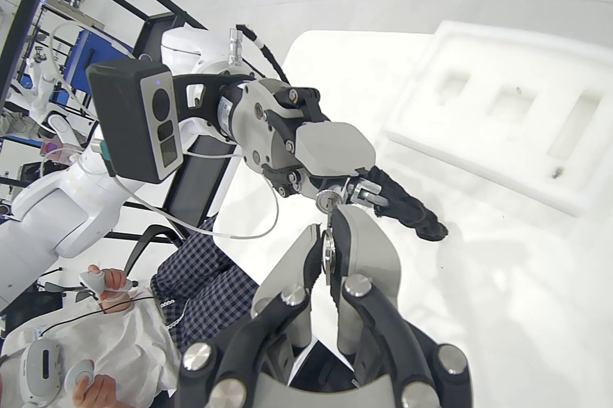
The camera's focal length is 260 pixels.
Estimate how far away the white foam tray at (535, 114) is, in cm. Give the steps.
Real size: about 21.3 cm
Opposite edges: (489, 179), (549, 35)
Size in pixels = sqrt((549 - 489)^2 + (179 - 35)^2) = 156 px
Depth = focal length * real size / size in pixels = 260 * 21.3 / 156 = 35.5 cm
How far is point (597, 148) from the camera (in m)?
0.291
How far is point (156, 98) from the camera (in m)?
0.147
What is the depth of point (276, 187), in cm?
23.0
